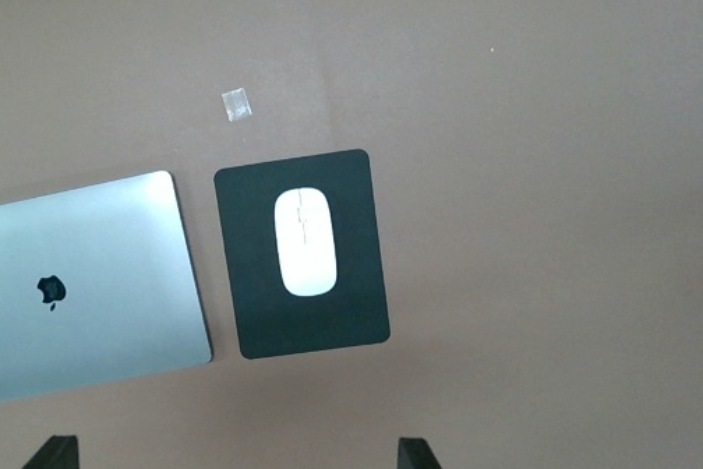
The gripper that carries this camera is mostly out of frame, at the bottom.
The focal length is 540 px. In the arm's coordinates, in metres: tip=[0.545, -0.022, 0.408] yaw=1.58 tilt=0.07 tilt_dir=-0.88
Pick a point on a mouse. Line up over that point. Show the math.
Mouse: pixel (304, 232)
Going straight down, the gripper lands at: (286, 252)
Offset right in the picture ~ 0.019 m
Offset up in the picture ~ 0.022 m
Picture right, in the arm's axes = (cos(yaw), sin(yaw)) = (cos(1.58), sin(1.58)) = (-0.009, 1.000)
Picture up, in the arm's axes = (-sin(yaw), cos(yaw)) = (-1.000, -0.009)
Move = offset right * picture right + offset up * picture up = 0.019 * (-0.009, 1.000) + 0.022 * (-1.000, -0.009) = (-0.022, 0.019) m
Goal = tip + move = (0.545, -0.022) + (-0.022, 0.019) = (0.523, -0.003) m
Length of the move = sqrt((-0.022)**2 + 0.019**2) = 0.029 m
Lined up before the move (within 0.02 m)? 0.029 >= 0.02, so no
